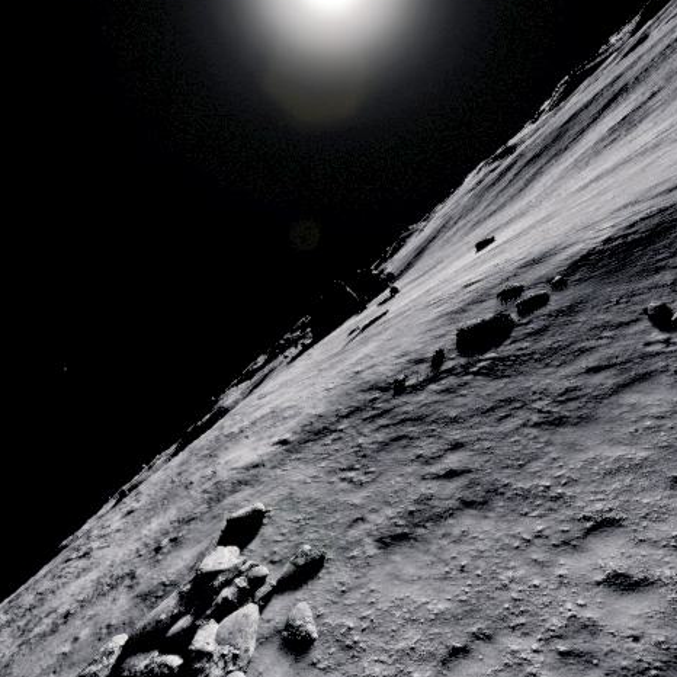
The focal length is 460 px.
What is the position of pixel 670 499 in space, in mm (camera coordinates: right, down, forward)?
(4774, 2295, 7409)

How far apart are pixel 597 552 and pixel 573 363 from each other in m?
5.89

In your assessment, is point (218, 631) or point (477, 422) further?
point (477, 422)

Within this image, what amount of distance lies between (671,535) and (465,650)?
10.4 ft

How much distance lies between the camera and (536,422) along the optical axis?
1076 cm

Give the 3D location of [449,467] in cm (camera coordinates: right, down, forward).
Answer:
(243, 284, 1095)

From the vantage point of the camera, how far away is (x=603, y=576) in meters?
6.85

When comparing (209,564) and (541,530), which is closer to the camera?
(541,530)

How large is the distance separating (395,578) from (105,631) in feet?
28.4

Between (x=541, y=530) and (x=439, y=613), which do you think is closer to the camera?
(x=439, y=613)

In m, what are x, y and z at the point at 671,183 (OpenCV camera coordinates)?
(13.41, -6.35, 19.67)

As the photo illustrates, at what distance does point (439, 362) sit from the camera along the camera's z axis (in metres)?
17.1

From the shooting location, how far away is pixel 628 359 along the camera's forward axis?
11087 mm

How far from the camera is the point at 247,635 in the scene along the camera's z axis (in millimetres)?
8899

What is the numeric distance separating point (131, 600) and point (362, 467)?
7.41 meters

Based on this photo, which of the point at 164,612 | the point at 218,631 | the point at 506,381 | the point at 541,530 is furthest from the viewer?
the point at 506,381

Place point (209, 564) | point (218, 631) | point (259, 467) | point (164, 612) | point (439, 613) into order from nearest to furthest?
point (439, 613)
point (218, 631)
point (164, 612)
point (209, 564)
point (259, 467)

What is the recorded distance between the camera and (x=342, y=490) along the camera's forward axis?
12451mm

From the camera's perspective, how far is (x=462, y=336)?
690 inches

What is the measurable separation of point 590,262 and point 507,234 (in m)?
23.6

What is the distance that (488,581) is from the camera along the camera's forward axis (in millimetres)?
7677

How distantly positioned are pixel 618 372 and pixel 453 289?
47.4 feet

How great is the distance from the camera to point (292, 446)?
17726 mm
